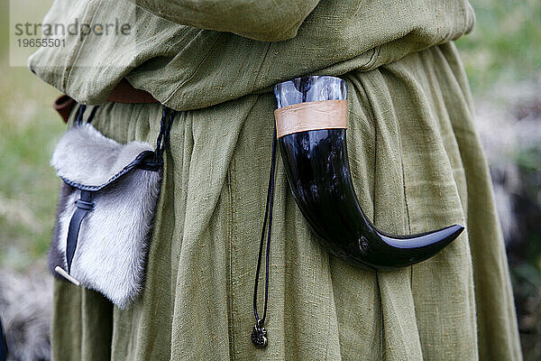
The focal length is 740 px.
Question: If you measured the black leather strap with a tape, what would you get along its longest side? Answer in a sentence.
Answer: That's around 9.1 cm.

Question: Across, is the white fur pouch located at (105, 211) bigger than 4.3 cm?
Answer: yes

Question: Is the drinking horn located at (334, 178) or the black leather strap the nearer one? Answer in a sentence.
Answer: It looks like the drinking horn is nearer.

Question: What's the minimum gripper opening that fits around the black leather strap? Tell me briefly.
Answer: Looks like 1.2 cm.

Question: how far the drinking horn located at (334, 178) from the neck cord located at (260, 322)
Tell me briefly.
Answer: Roughly 16.0 cm.

